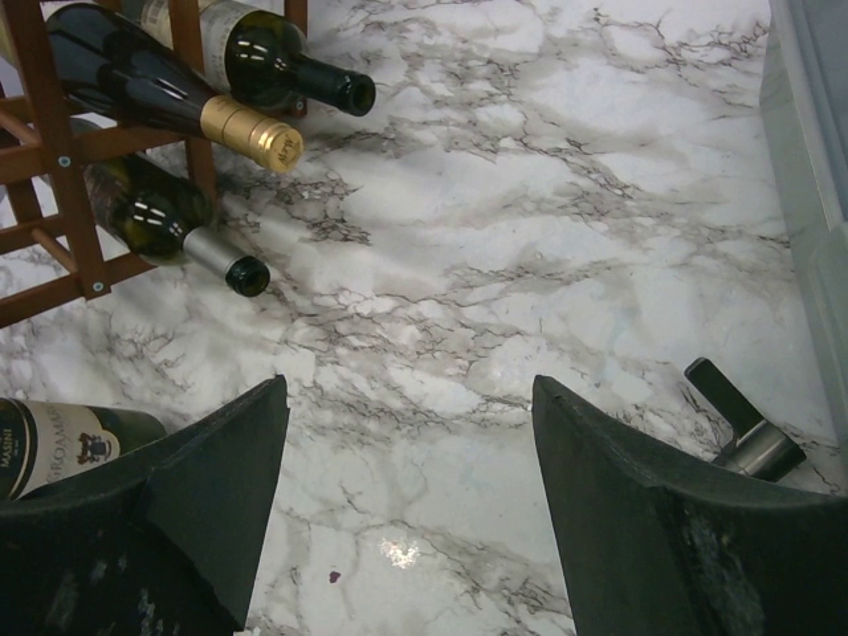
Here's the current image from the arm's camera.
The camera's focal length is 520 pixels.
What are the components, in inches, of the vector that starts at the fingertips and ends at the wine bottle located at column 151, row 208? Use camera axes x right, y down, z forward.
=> (-8.1, -4.2, 9.7)
